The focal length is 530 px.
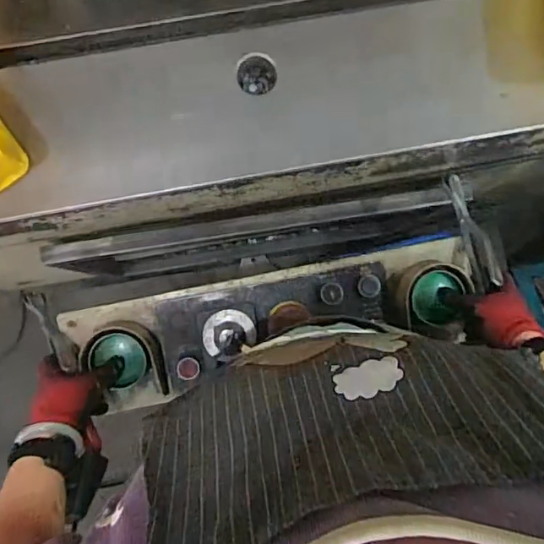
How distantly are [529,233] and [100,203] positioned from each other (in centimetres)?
137.8

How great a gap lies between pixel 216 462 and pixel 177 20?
0.495 metres

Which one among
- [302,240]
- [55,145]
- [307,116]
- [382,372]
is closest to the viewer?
[382,372]

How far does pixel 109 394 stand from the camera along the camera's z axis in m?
0.689

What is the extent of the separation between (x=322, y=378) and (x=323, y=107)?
0.391 m

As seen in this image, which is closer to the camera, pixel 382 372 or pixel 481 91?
pixel 382 372

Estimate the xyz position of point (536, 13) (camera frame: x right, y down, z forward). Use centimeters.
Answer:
(30.3, -29.6, 60.6)

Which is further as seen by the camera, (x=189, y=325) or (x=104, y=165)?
(x=189, y=325)

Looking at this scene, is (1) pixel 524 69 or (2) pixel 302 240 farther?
(2) pixel 302 240

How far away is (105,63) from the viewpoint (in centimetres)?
57.1

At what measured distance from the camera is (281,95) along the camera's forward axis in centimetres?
62.8

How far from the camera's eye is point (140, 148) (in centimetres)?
60.7

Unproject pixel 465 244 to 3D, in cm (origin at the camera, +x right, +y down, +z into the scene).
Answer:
(25.7, -3.7, 70.7)

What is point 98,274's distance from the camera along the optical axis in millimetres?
1371

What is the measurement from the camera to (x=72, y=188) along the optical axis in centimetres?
58.5

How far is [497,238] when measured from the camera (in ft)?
4.751

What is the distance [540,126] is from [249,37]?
355 millimetres

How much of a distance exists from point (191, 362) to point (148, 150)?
0.274 metres

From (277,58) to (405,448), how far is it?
19.17 inches

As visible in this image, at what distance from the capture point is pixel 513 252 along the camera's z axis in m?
1.624

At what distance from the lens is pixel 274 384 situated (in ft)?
1.151

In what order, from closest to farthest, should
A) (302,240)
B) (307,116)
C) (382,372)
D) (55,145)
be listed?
(382,372)
(55,145)
(307,116)
(302,240)

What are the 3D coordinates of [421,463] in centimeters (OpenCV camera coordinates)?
(7.5, 9.7, 26.8)
